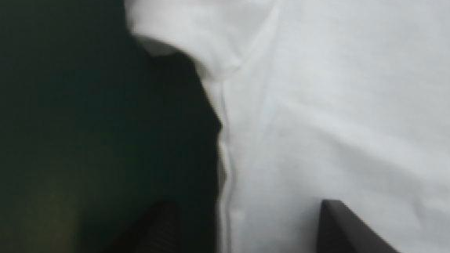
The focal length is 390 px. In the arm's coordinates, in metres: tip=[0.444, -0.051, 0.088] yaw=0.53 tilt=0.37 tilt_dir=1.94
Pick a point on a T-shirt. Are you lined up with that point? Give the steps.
T-shirt: at (349, 70)
Going straight down, the gripper lands at: (251, 221)
Error right in the image ≈ 0.036 m
Error up in the image ≈ 0.050 m
Image right, in the arm's axes = (cos(yaw), sin(yaw)) = (cos(0.53), sin(0.53)) = (0.863, 0.506)
Image up, in the arm's axes = (-sin(yaw), cos(yaw)) = (-0.506, 0.863)
Move = error right × image right + error up × image up = 0.036 × (0.863, 0.506) + 0.050 × (-0.506, 0.863) = (0.006, 0.061) m
Goal = tip + move = (0.444, -0.051) + (0.006, 0.061) = (0.450, 0.010) m
Distance to move = √(0.006² + 0.061²) = 0.061 m
Lined up (within 0.02 m)? 0.061 ≥ 0.02, so no
